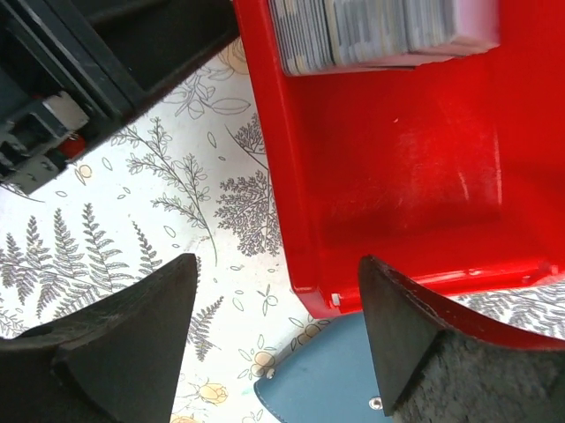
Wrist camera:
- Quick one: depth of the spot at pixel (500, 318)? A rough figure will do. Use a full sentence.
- Measured from the camera, the spot at pixel (500, 318) is 222 millimeters away.
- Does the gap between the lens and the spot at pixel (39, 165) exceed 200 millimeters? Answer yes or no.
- no
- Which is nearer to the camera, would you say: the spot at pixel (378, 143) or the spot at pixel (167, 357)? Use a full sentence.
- Depth-wise, of the spot at pixel (378, 143) and the spot at pixel (167, 357), the nearer is the spot at pixel (167, 357).
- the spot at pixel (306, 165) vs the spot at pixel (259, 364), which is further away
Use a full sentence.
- Of the spot at pixel (306, 165) and the spot at pixel (259, 364), the one farther from the camera is the spot at pixel (259, 364).
